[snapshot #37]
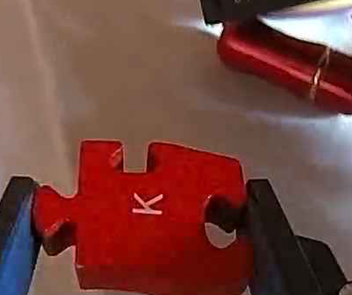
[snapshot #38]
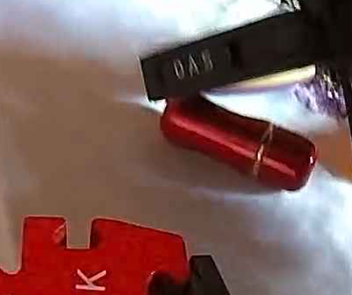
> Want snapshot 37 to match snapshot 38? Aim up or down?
Up.
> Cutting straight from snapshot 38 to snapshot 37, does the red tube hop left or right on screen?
Right.
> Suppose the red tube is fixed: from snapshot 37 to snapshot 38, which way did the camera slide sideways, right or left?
Right.
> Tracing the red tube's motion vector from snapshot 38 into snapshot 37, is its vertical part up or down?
Up.
